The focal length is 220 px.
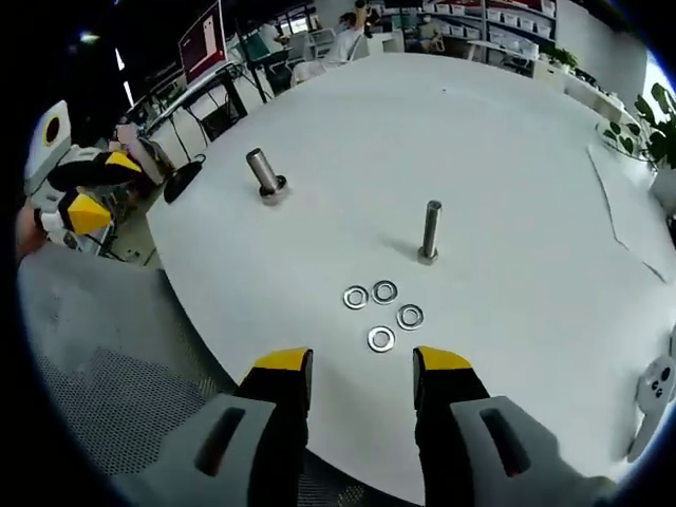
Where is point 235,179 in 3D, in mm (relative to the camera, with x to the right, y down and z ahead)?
(-190, -116, 307)

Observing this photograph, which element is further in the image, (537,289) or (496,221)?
(496,221)

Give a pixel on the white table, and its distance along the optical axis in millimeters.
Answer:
(528, 137), 243 millimeters

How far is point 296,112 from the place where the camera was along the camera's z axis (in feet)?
1.340

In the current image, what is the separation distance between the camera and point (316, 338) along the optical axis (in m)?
0.158

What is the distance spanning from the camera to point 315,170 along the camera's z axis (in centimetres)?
26.6

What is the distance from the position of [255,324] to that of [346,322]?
0.082 meters

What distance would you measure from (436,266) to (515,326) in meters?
0.083

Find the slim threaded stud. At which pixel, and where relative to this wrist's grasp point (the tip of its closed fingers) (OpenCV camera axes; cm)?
[430, 232], offset (4.0, -6.8, 1.8)

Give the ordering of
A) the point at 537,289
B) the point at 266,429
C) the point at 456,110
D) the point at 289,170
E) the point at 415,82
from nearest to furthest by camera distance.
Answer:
the point at 266,429 → the point at 537,289 → the point at 289,170 → the point at 456,110 → the point at 415,82

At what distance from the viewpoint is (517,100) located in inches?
12.90

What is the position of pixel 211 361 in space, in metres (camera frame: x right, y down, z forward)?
(-0.142, 0.110, 0.169)

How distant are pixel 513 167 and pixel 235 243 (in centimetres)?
35.0

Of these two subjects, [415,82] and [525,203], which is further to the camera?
[415,82]

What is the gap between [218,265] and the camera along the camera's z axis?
0.711ft

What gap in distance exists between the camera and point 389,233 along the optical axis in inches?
7.67

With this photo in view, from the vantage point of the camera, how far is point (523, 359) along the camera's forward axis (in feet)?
0.378

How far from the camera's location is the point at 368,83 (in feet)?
1.458
